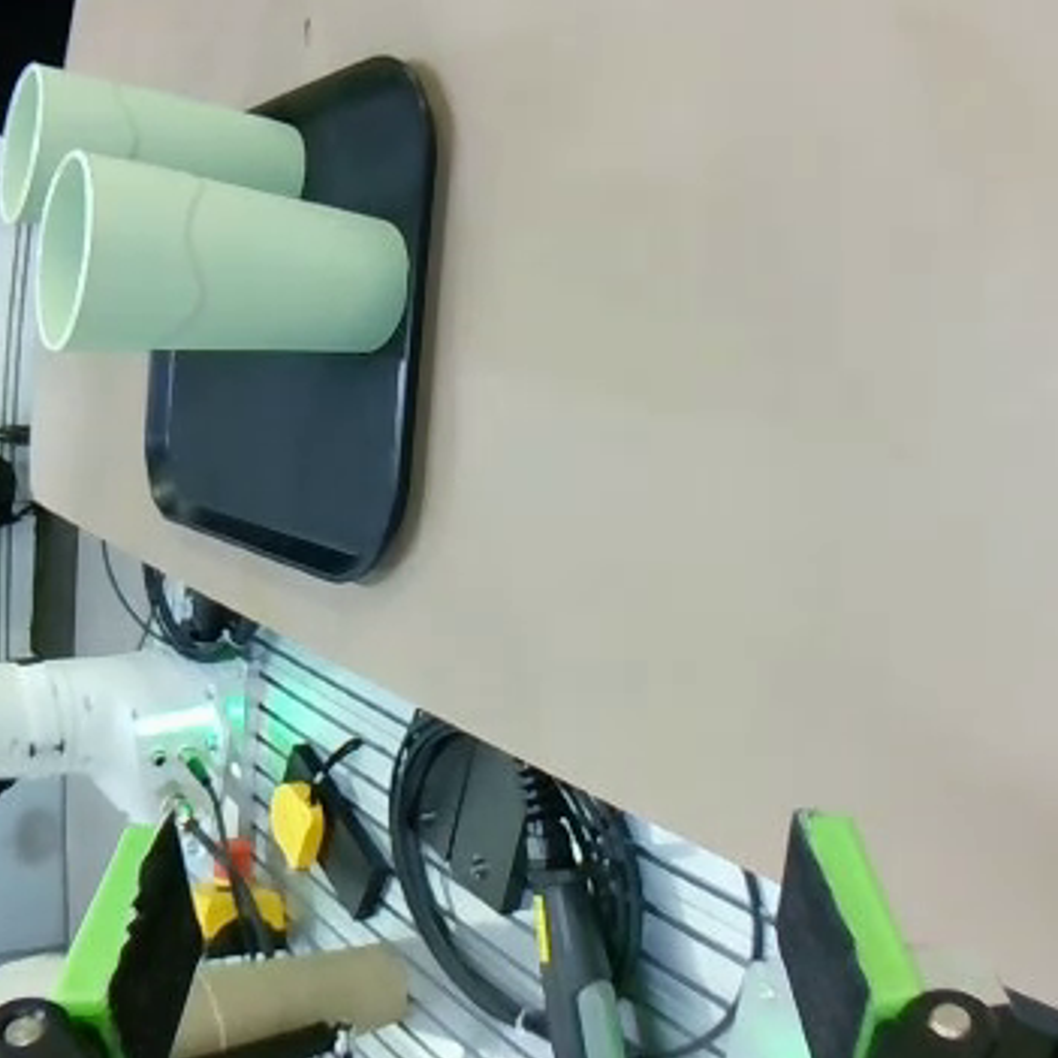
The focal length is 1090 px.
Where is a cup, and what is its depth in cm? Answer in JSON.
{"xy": [158, 257], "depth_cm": 42.1}
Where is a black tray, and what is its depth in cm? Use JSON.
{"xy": [278, 453], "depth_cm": 61.6}
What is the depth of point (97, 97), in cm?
50.3
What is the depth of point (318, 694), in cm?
88.7
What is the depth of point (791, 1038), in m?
0.493
